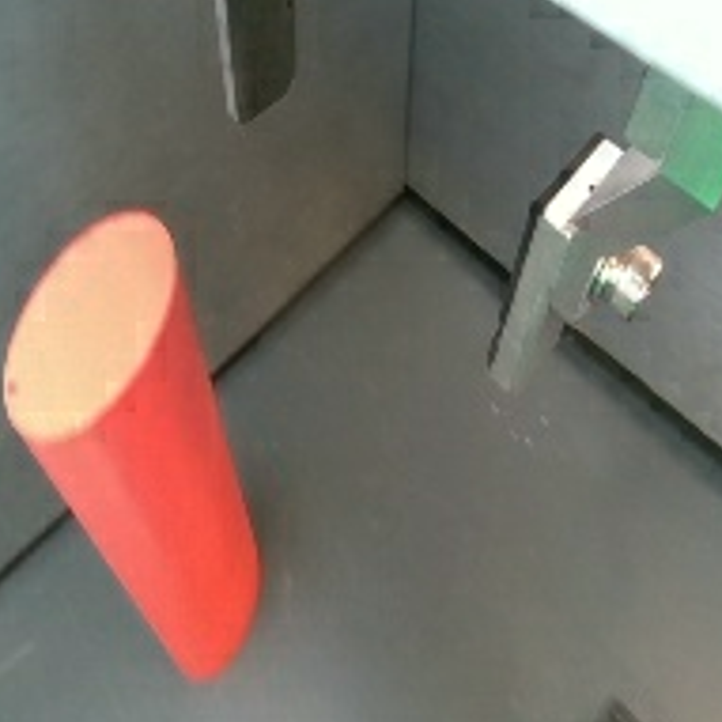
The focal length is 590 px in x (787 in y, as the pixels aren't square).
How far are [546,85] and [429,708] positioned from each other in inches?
9.56

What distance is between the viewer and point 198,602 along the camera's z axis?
0.207 m

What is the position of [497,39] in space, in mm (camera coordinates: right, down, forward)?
(78, -138, 334)

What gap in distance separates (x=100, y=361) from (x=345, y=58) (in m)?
0.249

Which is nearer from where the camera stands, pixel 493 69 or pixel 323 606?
pixel 323 606

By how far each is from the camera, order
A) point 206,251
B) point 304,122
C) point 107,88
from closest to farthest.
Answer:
point 107,88 < point 206,251 < point 304,122

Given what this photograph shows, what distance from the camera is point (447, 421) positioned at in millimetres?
302

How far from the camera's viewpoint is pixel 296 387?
1.023ft

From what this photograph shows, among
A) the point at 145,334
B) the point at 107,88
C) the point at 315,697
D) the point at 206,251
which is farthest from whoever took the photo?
the point at 206,251

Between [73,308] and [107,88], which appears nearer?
[73,308]

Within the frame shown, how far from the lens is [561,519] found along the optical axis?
27.8 centimetres

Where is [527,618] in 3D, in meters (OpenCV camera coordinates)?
(0.071, 0.082, 0.259)

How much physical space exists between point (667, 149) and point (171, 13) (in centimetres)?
26.3

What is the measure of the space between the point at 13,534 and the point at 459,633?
20.0 centimetres

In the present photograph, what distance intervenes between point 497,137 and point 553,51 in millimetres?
45

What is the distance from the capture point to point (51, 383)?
132 mm

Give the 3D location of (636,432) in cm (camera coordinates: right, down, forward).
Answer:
(13.6, 2.6, 29.8)

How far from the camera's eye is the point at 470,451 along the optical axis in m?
0.294

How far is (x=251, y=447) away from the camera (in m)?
0.296

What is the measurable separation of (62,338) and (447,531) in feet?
0.619

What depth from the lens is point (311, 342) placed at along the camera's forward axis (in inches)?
12.81

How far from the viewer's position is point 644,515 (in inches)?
11.00

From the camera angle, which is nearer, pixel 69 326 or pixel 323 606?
pixel 69 326
